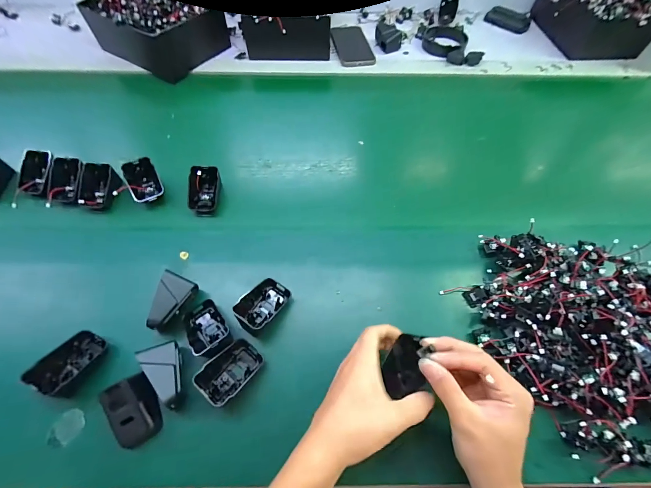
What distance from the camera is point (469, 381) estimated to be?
29.4 centimetres

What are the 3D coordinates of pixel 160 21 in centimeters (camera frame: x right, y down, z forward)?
(-31.8, -43.0, 57.1)

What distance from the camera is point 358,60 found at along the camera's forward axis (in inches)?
25.40

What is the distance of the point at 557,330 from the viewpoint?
32.8 centimetres

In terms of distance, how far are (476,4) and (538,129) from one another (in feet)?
1.23

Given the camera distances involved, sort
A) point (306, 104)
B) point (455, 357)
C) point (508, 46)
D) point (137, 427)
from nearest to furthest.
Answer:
point (455, 357)
point (137, 427)
point (508, 46)
point (306, 104)

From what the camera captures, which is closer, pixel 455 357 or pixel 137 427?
pixel 455 357

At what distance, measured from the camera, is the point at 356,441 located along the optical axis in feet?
0.78

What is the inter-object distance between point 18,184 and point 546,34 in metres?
1.14

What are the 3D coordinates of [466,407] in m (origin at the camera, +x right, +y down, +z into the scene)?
(0.121, 0.140, 0.254)

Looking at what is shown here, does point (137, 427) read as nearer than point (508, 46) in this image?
Yes

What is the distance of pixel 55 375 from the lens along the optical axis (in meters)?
0.32

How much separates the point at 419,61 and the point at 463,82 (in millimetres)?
194

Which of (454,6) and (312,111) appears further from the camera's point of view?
(312,111)

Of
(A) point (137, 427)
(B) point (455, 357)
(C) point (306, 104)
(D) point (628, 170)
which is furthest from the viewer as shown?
(C) point (306, 104)

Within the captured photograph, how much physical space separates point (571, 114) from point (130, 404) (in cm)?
102.8

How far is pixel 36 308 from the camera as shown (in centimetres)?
39.5

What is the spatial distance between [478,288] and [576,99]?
2.166ft

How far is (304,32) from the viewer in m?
0.63

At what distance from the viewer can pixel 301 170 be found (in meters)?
0.50

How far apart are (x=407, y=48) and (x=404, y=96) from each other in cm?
20.3

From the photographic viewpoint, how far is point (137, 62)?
619 millimetres

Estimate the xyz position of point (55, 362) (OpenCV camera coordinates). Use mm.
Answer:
(-298, 131, 325)
